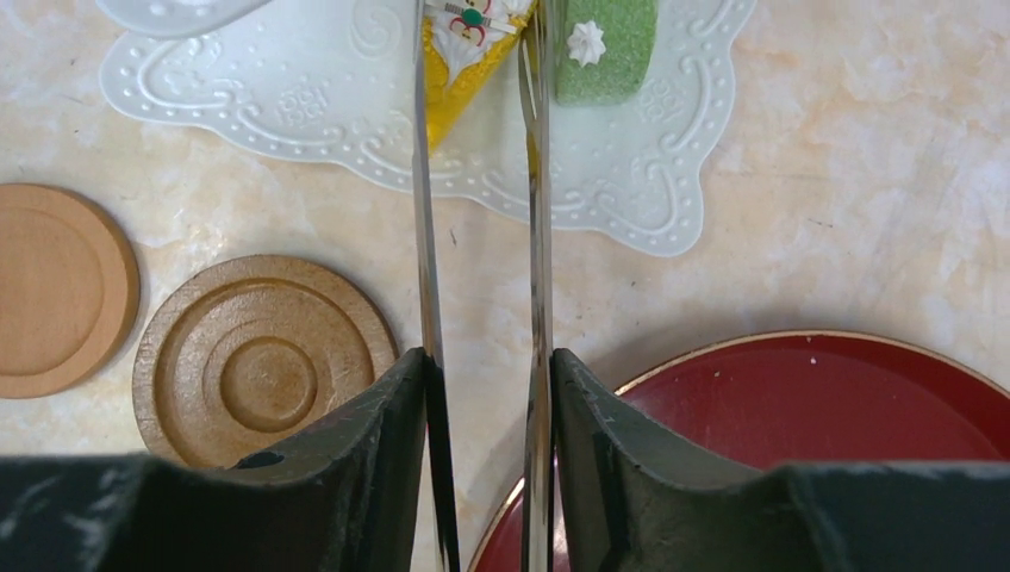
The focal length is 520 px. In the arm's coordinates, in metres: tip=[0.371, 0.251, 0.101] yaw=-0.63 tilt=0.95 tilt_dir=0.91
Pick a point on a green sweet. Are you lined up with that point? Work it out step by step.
Green sweet: at (600, 84)
Spot straight below the gripper: (486, 349)
Offset right in the image ~ 0.044 m
Offset up in the image ~ 0.106 m
Image right, in the arm's axes = (cos(yaw), sin(yaw)) = (cos(-0.63), sin(-0.63)) = (0.808, -0.589)
Image up, in the arm's axes = (-sin(yaw), cos(yaw)) = (0.589, 0.808)
Move = offset right * image right + offset up * image up = 0.044 * (0.808, -0.589) + 0.106 * (0.589, 0.808) = (0.098, 0.060) m
Goal = tip + move = (0.371, 0.251) + (0.098, 0.060) = (0.469, 0.311) m
Distance to move = sqrt(0.098**2 + 0.060**2) = 0.115 m
Lined up (within 0.02 m)? 0.115 >= 0.02, so no
